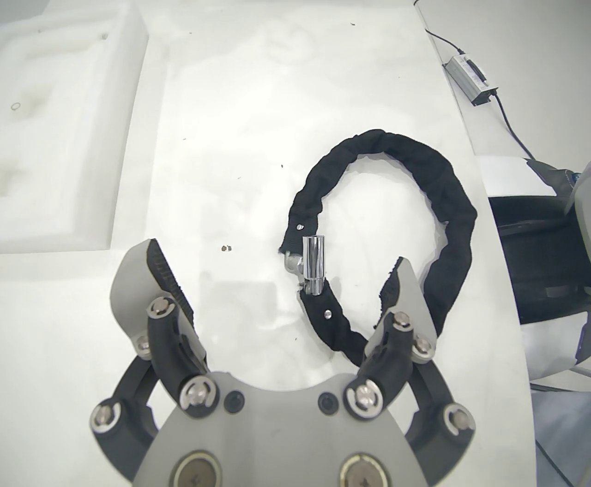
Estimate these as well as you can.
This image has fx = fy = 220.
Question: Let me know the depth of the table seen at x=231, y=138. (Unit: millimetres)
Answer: 239mm or so.

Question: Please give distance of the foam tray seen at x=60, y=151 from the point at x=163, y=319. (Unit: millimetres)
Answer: Roughly 227mm.

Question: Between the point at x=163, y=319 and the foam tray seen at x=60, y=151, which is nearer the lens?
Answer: The point at x=163, y=319 is closest.

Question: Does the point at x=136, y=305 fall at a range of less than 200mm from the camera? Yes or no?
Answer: Yes

